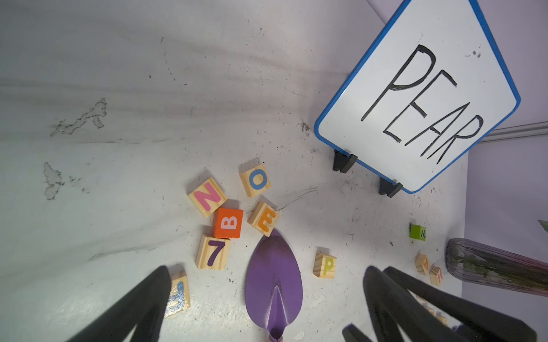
the block at (421, 262) further from lens than the trowel at (273, 278)
a: No
b: Yes
Answer:
b
Point (233, 20) and point (170, 12): which of them is farther from the lens?
a: point (170, 12)
b: point (233, 20)
Answer:
b
I'm trying to figure out if point (236, 279) or point (471, 73) is closer to the camera. Which?
a: point (471, 73)
b: point (236, 279)
Answer:
b
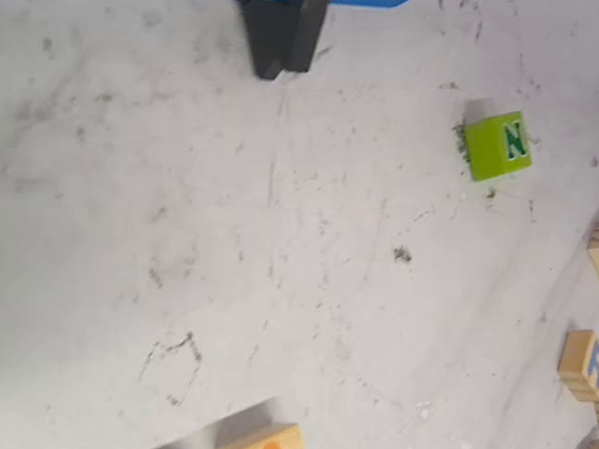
point (420, 433) further from lens than point (531, 139)
a: No
b: Yes
Answer:
a
Point (564, 63) and point (276, 424): which of them is farther from the lens?
a: point (276, 424)
b: point (564, 63)
Answer:
b
I'm trying to figure out if point (319, 323) or point (69, 152) is closer to the camera. Which?
a: point (69, 152)
b: point (319, 323)
Answer:
a
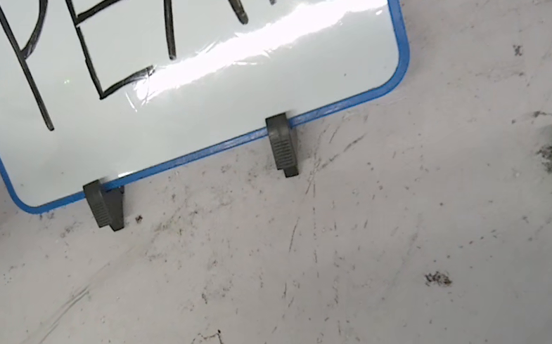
point (297, 343) further from lens than point (337, 167)
a: No
b: Yes
Answer:
a
Point (5, 203) and point (367, 175): which of them is farther from the lens?
a: point (5, 203)
b: point (367, 175)
Answer:
a
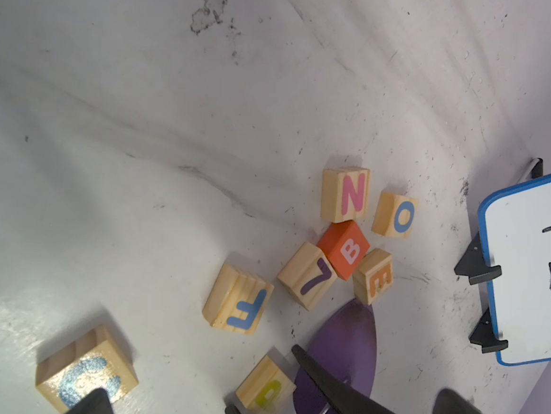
point (401, 293) further from lens than point (421, 342)
a: No
b: Yes
Answer:
a
The purple scoop at (341, 355) and point (72, 324): which of them is farther from the lens?
a: the purple scoop at (341, 355)
b: point (72, 324)
Answer:
a
